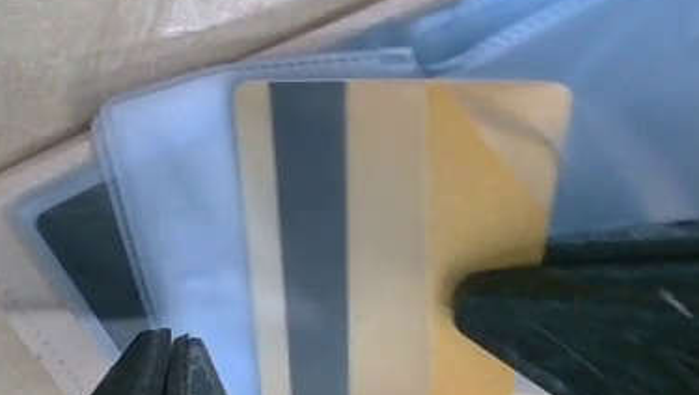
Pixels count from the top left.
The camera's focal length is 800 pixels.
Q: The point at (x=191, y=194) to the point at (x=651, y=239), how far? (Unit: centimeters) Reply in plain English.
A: Somewhere around 7.9 centimetres.
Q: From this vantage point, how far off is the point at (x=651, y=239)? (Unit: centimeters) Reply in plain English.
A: Its depth is about 14.3 centimetres.
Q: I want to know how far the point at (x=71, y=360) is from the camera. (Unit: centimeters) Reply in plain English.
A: Its depth is about 16.3 centimetres.
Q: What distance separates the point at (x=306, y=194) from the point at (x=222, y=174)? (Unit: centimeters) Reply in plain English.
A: Around 1.6 centimetres, point to point.
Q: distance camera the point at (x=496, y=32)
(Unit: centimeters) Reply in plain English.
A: About 15.0 centimetres.
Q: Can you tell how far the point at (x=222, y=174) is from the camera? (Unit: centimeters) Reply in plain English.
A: I'd say 14.4 centimetres.
